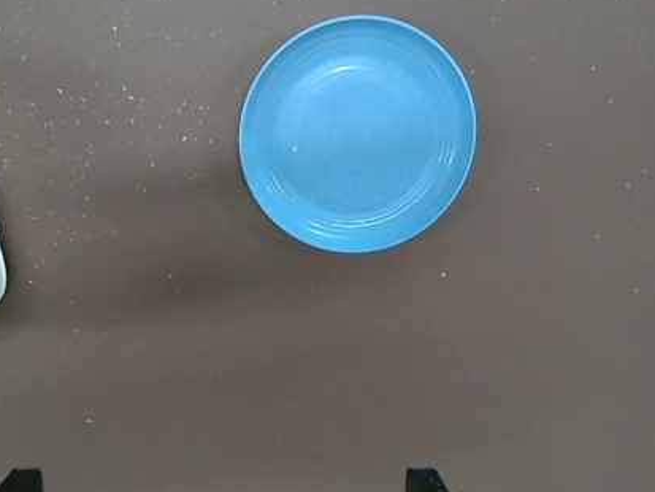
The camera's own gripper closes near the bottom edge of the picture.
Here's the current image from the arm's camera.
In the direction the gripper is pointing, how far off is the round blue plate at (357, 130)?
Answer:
37.5 centimeters or so.
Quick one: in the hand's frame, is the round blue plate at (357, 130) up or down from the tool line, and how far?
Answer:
The gripper should go 13.1 centimeters up.
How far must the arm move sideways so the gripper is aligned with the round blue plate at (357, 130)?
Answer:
8.8 centimeters right.
